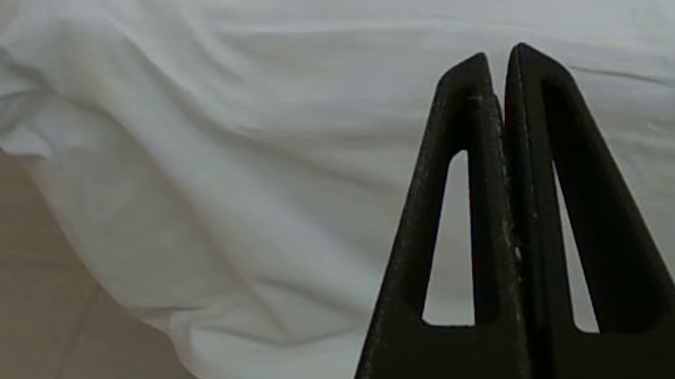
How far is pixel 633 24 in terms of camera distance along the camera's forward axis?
0.371 m

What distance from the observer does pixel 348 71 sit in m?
0.399

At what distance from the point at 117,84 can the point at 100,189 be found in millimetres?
88

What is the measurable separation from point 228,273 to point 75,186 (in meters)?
0.099

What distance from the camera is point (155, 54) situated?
1.344 ft

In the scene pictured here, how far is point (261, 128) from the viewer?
416mm

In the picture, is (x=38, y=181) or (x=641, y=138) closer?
(x=641, y=138)

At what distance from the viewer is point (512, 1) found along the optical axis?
383 mm

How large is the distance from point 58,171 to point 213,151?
0.353ft

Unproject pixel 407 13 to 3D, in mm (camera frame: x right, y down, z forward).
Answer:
(34, -85, 390)

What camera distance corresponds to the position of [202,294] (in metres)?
0.516

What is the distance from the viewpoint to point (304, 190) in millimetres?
437

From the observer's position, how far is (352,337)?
1.620ft

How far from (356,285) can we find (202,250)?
92 mm

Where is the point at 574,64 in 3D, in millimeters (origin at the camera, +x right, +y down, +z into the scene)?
(111, -59, 375)

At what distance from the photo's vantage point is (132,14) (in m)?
0.407

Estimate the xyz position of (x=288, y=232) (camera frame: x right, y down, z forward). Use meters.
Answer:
(-0.026, 0.022, 0.451)

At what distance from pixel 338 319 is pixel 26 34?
22.7cm

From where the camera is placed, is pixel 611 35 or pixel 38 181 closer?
pixel 611 35

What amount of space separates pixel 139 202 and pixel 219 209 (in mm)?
64
